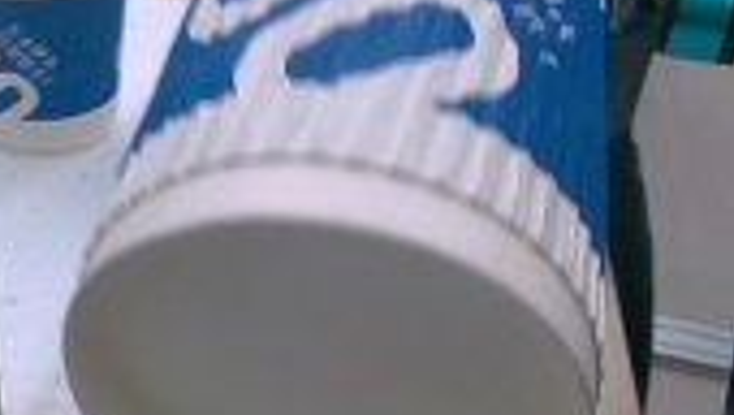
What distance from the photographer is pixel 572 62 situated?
0.386 ft

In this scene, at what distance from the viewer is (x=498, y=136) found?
0.331ft

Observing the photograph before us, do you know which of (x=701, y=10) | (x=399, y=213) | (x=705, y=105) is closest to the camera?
(x=399, y=213)

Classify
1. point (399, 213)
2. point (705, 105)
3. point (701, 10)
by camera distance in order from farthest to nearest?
1. point (705, 105)
2. point (701, 10)
3. point (399, 213)

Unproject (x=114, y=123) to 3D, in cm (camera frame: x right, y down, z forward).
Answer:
(-10.7, -3.5, 39.6)

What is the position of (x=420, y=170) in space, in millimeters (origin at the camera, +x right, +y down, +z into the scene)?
(5, -3, 93)

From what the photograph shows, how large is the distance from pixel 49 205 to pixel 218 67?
261mm

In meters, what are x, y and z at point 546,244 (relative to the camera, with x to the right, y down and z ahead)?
(0.018, 0.004, 0.097)

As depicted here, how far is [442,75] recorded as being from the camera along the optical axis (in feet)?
0.336

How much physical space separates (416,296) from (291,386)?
0.021 metres

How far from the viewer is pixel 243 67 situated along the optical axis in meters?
0.104

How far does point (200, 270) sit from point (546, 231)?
3.5 cm

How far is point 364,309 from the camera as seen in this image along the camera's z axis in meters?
0.095

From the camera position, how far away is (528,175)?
101 millimetres

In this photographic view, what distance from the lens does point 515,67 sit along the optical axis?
0.109 metres

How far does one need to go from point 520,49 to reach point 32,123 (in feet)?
0.967

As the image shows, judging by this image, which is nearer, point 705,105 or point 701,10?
point 701,10

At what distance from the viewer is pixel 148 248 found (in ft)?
0.306

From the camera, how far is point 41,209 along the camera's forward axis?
0.343 meters

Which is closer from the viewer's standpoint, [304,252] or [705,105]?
[304,252]

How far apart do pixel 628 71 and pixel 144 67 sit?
13.00 inches

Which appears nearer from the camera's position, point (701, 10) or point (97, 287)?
point (97, 287)
